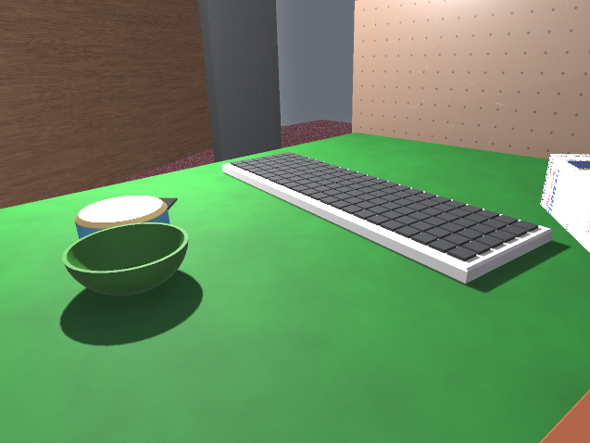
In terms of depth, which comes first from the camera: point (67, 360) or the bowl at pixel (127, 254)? Point (67, 360).
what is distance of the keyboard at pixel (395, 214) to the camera 0.424 meters.
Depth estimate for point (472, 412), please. 0.212 meters.
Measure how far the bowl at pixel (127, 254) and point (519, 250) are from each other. 0.339 meters.
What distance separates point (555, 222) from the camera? 0.436 meters.
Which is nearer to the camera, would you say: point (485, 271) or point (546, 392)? Point (546, 392).
